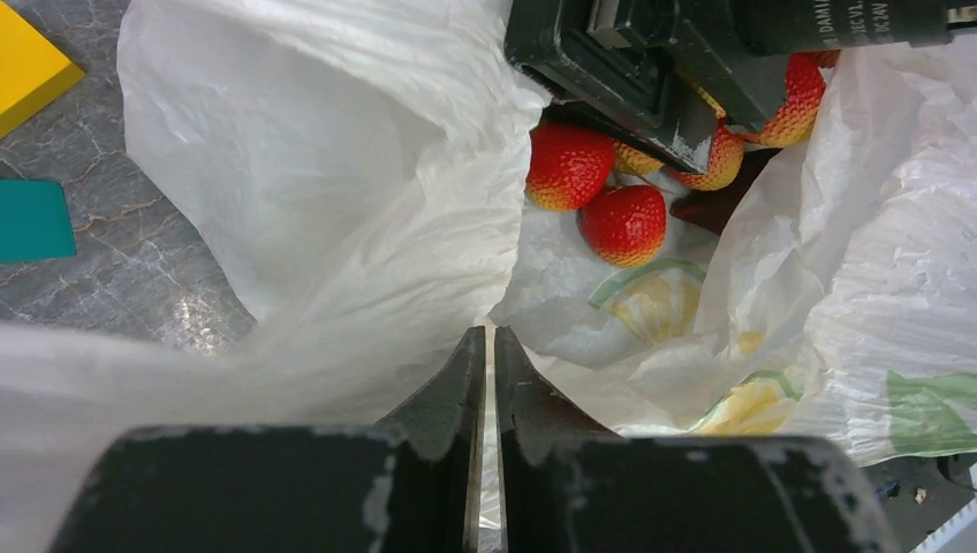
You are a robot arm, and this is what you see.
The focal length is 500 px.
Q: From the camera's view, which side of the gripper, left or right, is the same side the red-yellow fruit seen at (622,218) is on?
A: right
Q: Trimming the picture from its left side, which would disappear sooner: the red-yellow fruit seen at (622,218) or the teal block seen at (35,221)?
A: the teal block
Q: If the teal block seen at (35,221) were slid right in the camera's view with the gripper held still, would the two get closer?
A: yes
